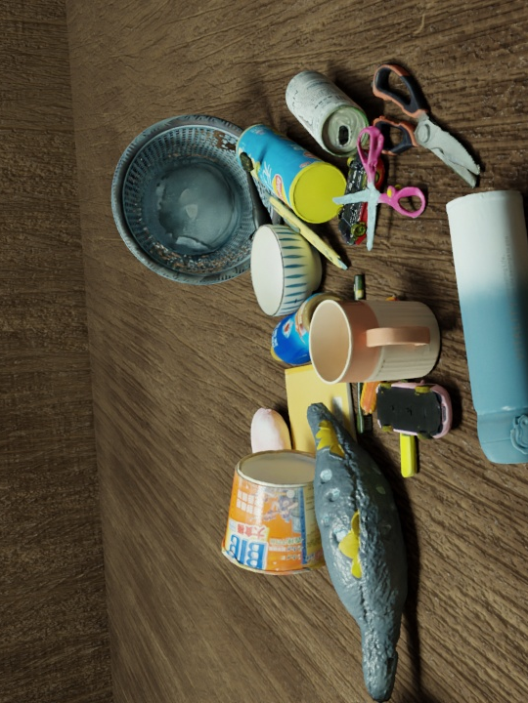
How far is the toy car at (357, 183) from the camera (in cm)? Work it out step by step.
Opposite edges: (380, 160), (363, 244)
Real size ≈ 9.4 cm
Size in the image = √((380 − 363)² + (244 − 160)²) = 86 px
Focal length ≈ 900 px
Depth = focal length × real size / size in the image = 900 × 9.4 / 86 = 98.4 cm
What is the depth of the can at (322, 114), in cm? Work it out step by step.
Opposite edges: (286, 88), (356, 151)
Real size ≈ 10.5 cm
Size in the image = √((356 − 286)² + (151 − 88)²) = 94 px
Depth = focal length × real size / size in the image = 900 × 10.5 / 94 = 100.5 cm
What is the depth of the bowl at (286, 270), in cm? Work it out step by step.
Opposite edges: (282, 225), (282, 316)
Real size ≈ 11.7 cm
Size in the image = 316 − 225 = 91 px
Depth = focal length × real size / size in the image = 900 × 11.7 / 91 = 115.7 cm
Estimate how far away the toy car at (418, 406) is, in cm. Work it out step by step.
Opposite edges: (374, 411), (453, 410)
Real size ≈ 8.0 cm
Size in the image = √((453 − 374)² + (411 − 410)²) = 79 px
Depth = focal length × real size / size in the image = 900 × 8.0 / 79 = 91.1 cm
